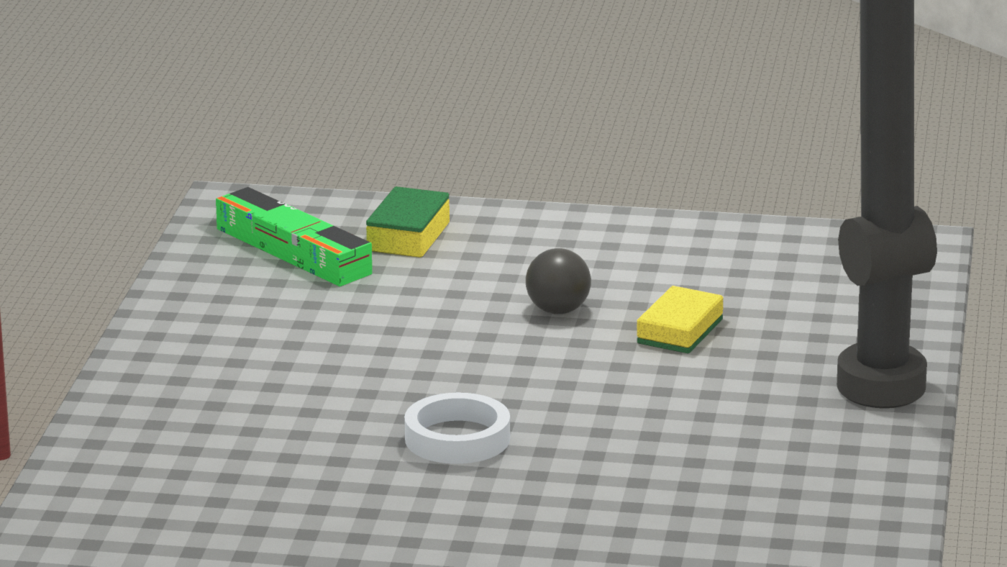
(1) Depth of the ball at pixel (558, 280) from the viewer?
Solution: about 3.6 meters
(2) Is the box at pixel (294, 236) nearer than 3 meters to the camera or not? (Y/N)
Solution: N
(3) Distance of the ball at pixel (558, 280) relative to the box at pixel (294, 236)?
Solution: about 0.3 meters
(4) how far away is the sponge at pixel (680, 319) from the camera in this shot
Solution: about 3.5 meters
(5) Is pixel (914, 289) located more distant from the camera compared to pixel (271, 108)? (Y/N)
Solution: N
